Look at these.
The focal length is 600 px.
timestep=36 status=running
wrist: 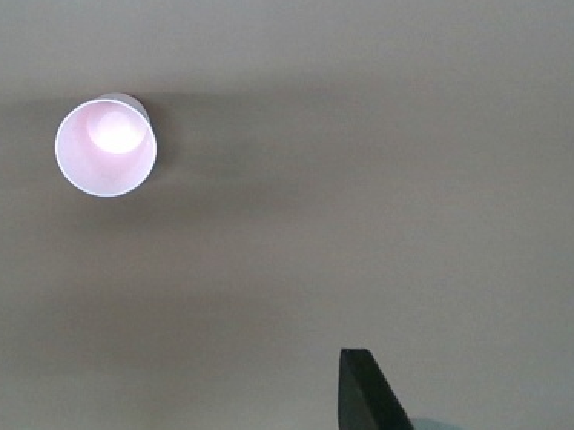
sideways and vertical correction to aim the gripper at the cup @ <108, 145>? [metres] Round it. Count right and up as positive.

(-0.07, +0.02)

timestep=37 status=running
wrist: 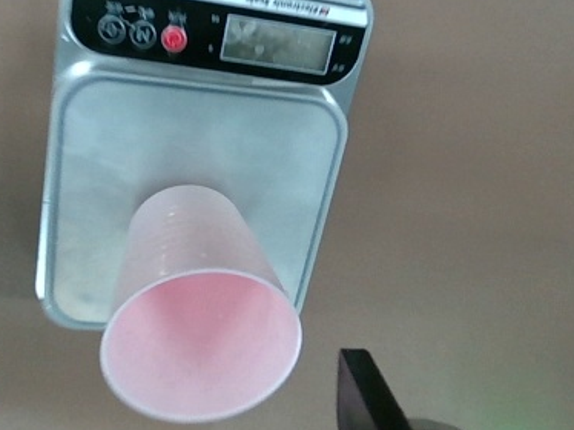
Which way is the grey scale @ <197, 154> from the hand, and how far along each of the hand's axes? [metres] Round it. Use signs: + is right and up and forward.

(+0.01, +0.04, +0.13)

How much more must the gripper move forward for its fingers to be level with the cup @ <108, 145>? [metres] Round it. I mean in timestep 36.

0.36

